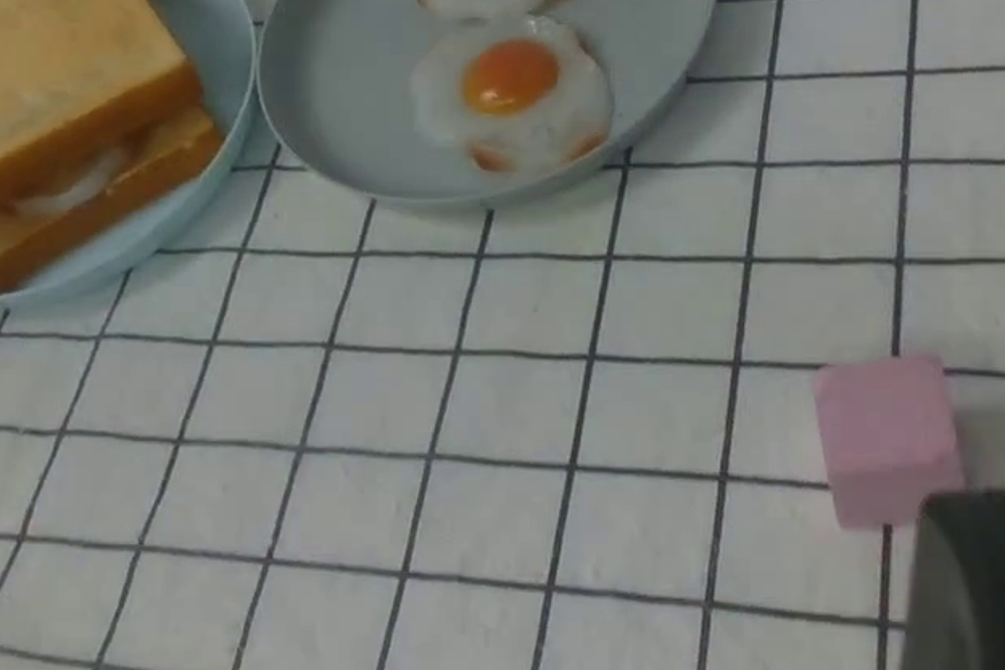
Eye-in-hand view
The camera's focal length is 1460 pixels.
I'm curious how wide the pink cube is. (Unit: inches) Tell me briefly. The pink cube is roughly 1.4 inches across.
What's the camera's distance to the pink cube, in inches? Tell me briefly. The estimated depth of the pink cube from the camera is 15.4 inches.
